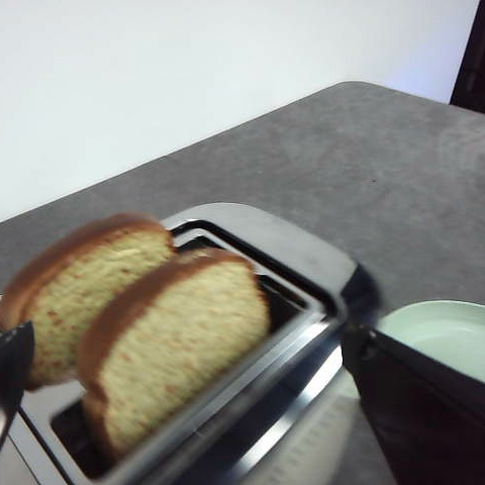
> How far forward of the tool tip is the bread located at (172, 348), along the tool axis? (in millimetres) No need to be exact.
Estimated 62 mm.
> What's the left-right separation from the fingertips to the bread located at (172, 348)? (in millimetres) No need to be exact.
8 mm left to line up with the bread located at (172, 348).
